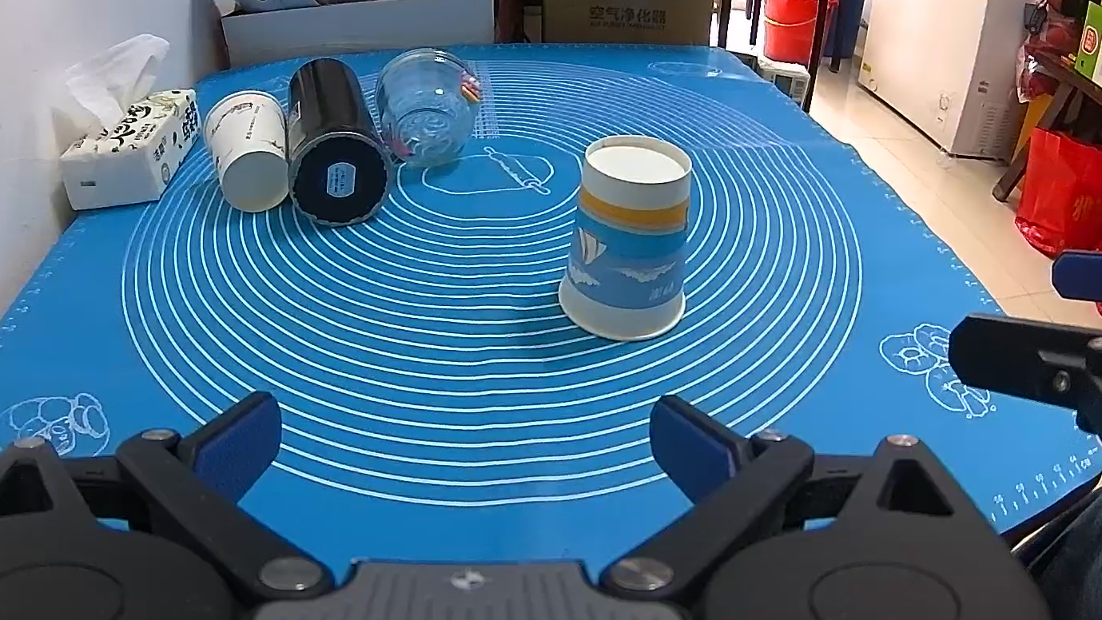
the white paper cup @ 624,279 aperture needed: 0.053 meters
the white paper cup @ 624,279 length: 0.101 meters
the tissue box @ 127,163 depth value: 0.408 meters
